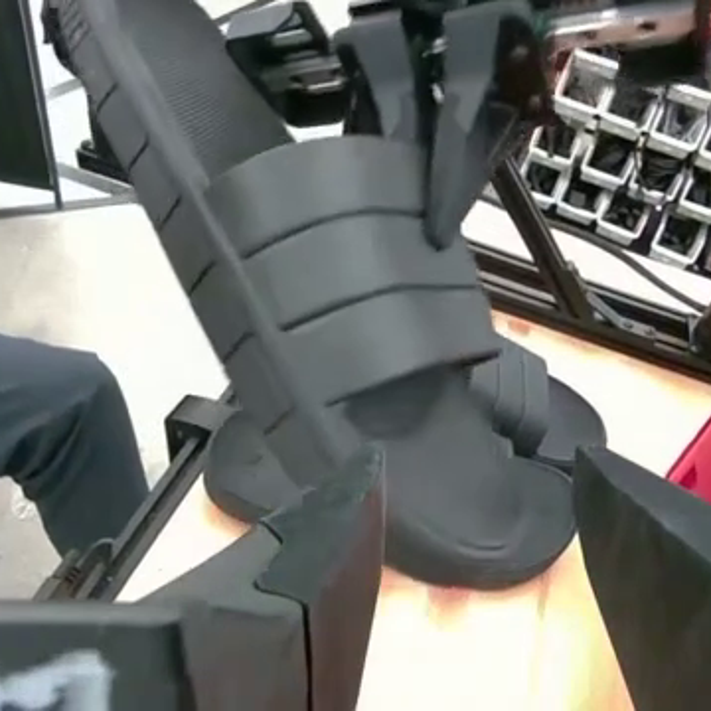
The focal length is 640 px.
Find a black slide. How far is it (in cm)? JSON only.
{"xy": [340, 307], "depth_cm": 21.3}
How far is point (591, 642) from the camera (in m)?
0.379
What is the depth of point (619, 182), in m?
2.099
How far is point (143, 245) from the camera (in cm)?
184.4
